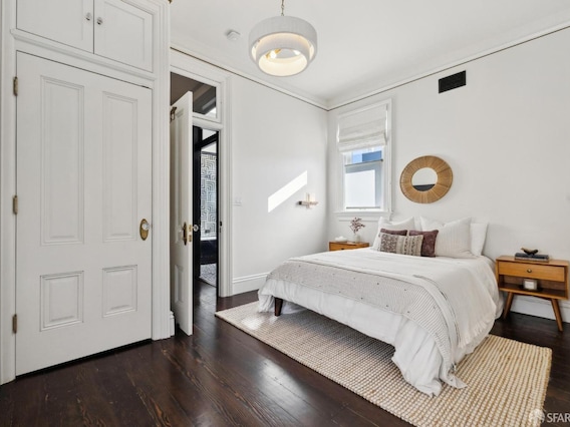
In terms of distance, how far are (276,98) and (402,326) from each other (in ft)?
11.9

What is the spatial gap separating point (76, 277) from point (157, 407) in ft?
3.57

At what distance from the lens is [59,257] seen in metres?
2.00

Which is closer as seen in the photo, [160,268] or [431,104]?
[160,268]

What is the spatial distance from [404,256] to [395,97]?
245 centimetres

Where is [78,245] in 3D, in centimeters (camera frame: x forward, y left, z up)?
(207, 148, -23)

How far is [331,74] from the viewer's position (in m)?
4.35

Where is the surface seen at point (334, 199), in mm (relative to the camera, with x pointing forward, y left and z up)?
(5201, -860, 237)

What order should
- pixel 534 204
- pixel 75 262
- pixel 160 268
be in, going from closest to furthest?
pixel 75 262
pixel 160 268
pixel 534 204

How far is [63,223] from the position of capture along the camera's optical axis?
79.5 inches

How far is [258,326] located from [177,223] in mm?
1242

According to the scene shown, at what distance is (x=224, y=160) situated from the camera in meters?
3.84

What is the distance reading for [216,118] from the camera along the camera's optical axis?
12.4 ft

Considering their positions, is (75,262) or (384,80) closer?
(75,262)

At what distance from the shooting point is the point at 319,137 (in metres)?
5.17

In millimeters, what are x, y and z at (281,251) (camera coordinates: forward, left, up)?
(4540, 60, -576)

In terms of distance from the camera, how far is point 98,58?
215 centimetres

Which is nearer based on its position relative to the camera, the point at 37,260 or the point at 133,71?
the point at 37,260

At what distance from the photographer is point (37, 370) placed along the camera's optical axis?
1.92 metres

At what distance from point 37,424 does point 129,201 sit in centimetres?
145

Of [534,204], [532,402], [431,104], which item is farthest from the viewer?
[431,104]

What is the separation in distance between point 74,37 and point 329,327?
3.10 metres

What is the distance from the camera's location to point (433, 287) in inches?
81.8
